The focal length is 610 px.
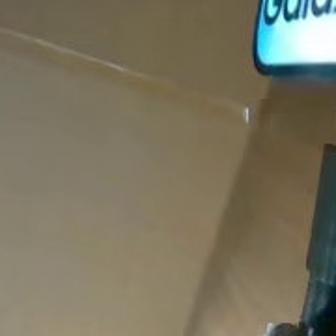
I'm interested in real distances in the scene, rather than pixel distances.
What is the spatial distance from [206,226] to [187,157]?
0.11 metres

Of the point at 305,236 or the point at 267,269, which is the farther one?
the point at 267,269

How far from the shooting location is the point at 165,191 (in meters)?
0.91

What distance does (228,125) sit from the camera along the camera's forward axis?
0.90 meters

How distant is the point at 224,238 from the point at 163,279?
120mm

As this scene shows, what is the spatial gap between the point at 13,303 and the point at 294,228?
44.6cm

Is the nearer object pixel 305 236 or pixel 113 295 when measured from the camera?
pixel 305 236

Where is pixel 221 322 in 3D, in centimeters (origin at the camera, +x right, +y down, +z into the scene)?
(7.1, 19.8, 79.9)

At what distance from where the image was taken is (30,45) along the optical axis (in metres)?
0.84

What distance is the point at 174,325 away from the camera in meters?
0.95

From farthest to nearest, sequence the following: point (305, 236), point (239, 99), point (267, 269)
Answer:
point (239, 99) > point (267, 269) > point (305, 236)

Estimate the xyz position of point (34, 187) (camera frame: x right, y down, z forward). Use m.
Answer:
(-0.170, 0.025, 0.886)

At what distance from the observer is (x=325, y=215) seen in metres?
0.09

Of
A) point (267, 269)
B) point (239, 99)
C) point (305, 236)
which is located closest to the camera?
point (305, 236)

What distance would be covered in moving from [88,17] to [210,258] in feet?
1.25

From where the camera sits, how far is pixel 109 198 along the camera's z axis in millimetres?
901

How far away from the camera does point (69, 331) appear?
94.0 centimetres

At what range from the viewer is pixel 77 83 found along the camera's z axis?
2.821ft

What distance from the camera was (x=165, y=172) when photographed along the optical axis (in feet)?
2.96

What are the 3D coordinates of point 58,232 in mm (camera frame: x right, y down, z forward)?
(-141, 87, 904)

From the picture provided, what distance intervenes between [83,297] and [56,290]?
37 mm

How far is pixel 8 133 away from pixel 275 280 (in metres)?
0.41
